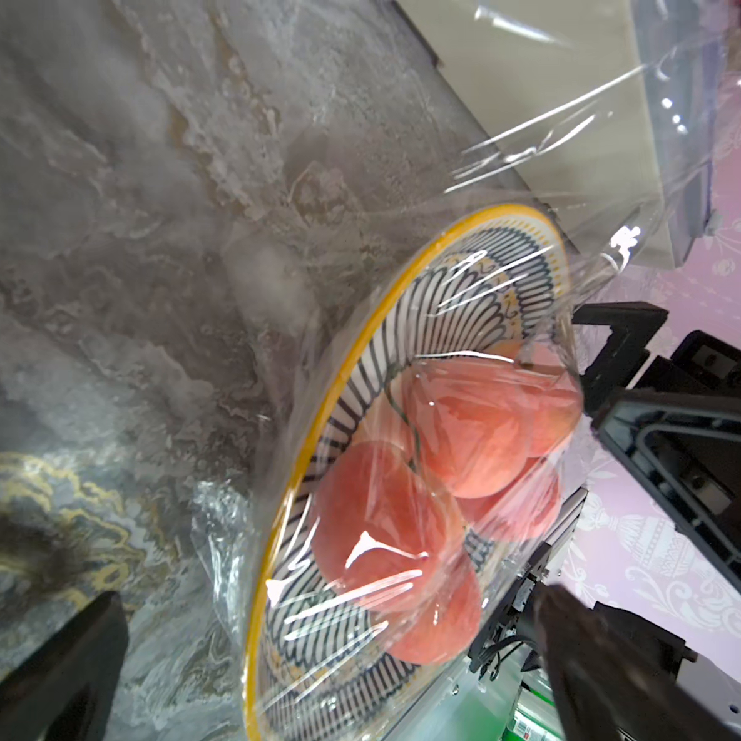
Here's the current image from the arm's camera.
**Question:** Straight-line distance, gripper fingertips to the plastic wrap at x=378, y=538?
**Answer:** 1.0 in.

